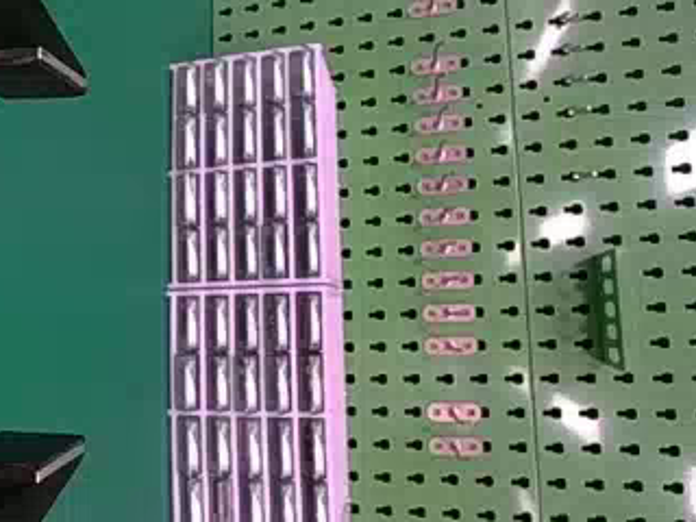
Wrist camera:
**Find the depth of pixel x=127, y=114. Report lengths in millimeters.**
Around 556 mm.

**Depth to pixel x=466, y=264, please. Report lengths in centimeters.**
Around 74.2 cm.

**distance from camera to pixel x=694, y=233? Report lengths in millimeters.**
Around 710 mm.

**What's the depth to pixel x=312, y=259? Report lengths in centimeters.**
Around 61.3 cm.

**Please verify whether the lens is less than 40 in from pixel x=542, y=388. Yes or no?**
Yes.

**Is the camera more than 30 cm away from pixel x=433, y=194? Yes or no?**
Yes.

